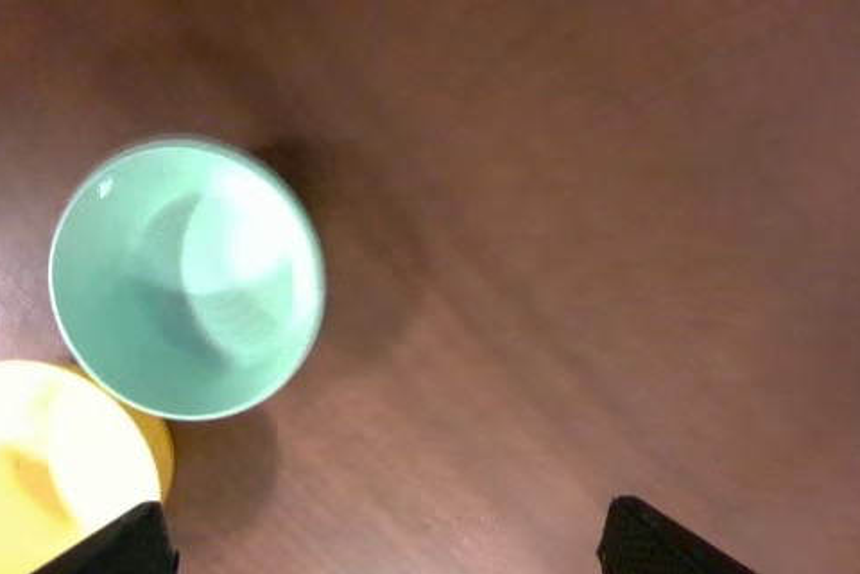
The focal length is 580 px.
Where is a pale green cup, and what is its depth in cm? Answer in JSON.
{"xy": [187, 269], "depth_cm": 30.4}
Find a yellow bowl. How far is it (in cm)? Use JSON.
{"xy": [36, 458], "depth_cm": 32.2}
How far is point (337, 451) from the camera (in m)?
0.317
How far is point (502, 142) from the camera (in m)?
0.293
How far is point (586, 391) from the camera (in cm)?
30.9
